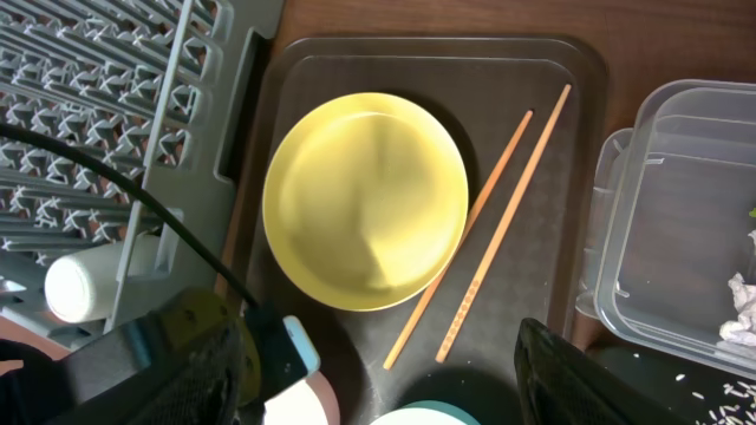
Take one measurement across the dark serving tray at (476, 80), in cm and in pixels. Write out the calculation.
Physical span: about 29.8 cm
Edge pixels: (247, 224), (583, 234)
Span in the image = sqrt((583 - 247)^2 + (234 - 224)^2) = 336 px
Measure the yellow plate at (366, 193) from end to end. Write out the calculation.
Physical span: about 18.7 cm
Edge pixels: (289, 277), (441, 125)
Span in the image = sqrt((441 - 289)^2 + (277 - 125)^2) = 215 px
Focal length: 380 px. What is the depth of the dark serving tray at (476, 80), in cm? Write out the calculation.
Depth = focal length * physical span / span in the image = 380 * 29.8 / 336 = 33.7 cm
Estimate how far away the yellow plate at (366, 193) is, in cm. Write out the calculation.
Depth = focal length * physical span / span in the image = 380 * 18.7 / 215 = 33.1 cm
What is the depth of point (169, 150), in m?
0.32
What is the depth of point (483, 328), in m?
0.30
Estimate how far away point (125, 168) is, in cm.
42.2
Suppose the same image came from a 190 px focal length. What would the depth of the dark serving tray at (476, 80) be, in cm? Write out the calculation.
Depth = focal length * physical span / span in the image = 190 * 29.8 / 336 = 16.9 cm
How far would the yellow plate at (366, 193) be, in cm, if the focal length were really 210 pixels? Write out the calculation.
Depth = focal length * physical span / span in the image = 210 * 18.7 / 215 = 18.3 cm
